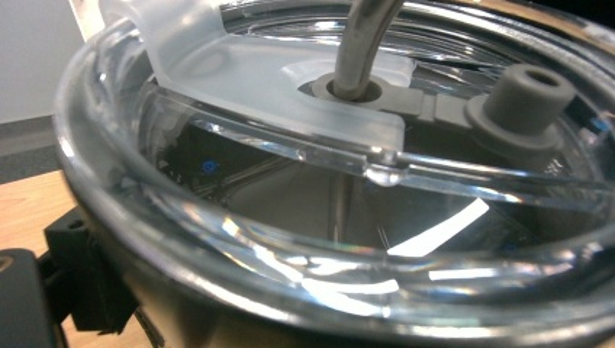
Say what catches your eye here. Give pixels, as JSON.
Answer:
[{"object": "metal straw", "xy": [348, 180]}]

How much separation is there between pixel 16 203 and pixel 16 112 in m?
1.45

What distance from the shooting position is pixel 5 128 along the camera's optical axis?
56.47 inches

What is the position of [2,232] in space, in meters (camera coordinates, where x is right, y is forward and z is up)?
(-0.310, 0.318, -0.059)

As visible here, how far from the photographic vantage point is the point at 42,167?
1279 millimetres

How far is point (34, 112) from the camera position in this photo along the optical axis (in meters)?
1.41

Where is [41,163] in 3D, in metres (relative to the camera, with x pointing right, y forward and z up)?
(-1.107, 1.297, 0.046)

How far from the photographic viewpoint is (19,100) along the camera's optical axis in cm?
135.9

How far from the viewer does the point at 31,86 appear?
1348mm

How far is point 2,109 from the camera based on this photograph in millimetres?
1350

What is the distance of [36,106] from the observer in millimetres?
1405

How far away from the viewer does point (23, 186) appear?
366 millimetres

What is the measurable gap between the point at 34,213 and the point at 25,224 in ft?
0.05
